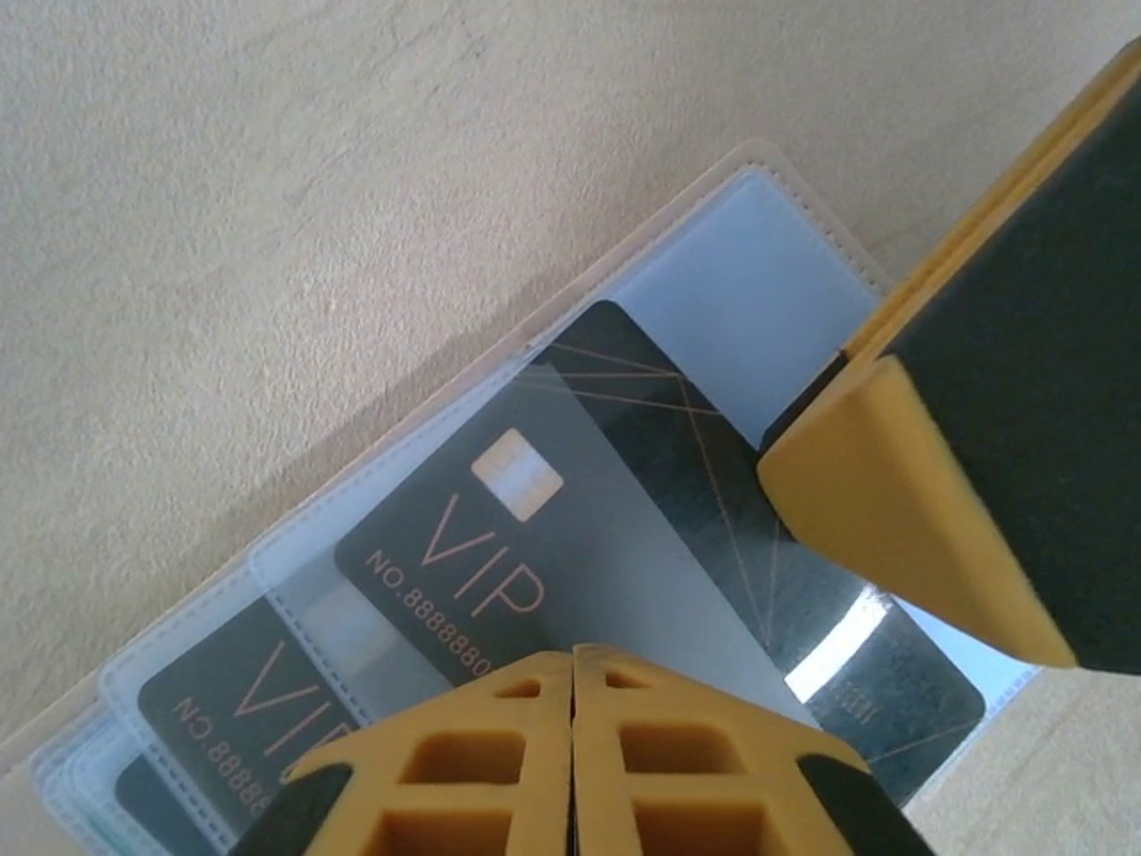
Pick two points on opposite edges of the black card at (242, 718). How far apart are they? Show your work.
True span ≈ 2.3 cm
Edges: (183, 765), (313, 665)
Span in the image = √((313 − 183)² + (765 − 665)²) = 164 px
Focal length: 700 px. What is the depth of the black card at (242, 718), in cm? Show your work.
Distance from the camera = focal length × true span ÷ span in the image = 700 × 2.3 ÷ 164 = 9.8 cm
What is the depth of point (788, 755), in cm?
6.3
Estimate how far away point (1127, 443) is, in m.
0.055
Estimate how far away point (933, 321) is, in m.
0.061
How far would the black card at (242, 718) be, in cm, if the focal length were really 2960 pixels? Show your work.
Distance from the camera = focal length × true span ÷ span in the image = 2960 × 2.3 ÷ 164 = 41.5 cm
